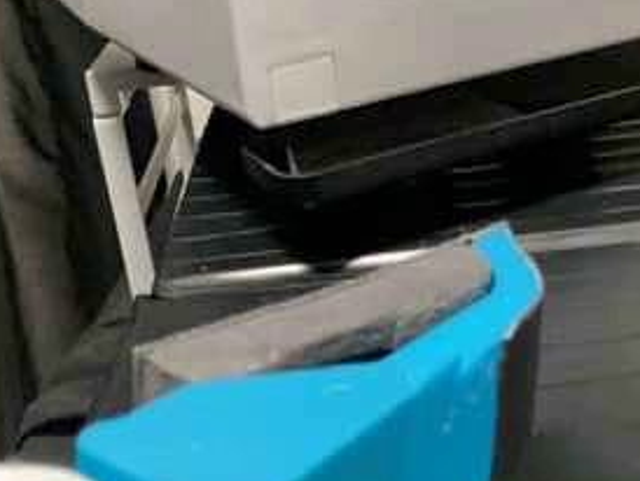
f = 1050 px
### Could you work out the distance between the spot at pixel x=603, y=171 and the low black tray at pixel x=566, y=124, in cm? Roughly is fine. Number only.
2

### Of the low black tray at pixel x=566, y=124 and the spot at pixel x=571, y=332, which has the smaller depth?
spot at pixel x=571, y=332

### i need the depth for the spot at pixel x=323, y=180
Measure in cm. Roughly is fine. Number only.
29

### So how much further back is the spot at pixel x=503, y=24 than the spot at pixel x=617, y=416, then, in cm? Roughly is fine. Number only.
9

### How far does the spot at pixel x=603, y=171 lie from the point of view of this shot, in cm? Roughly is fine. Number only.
32

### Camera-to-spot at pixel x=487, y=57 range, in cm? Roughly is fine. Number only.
30

